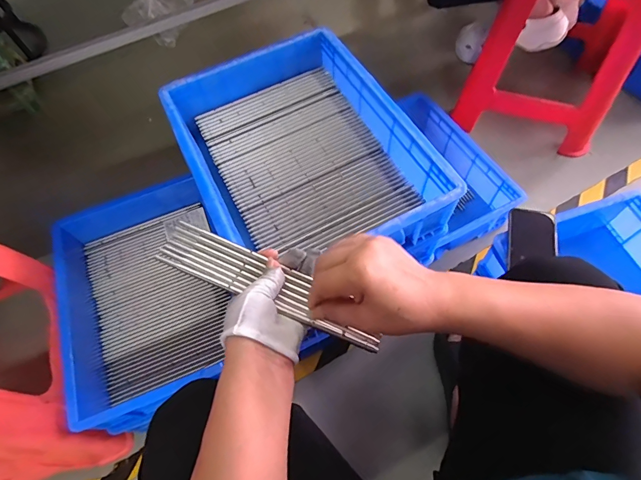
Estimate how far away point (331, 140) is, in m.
0.54
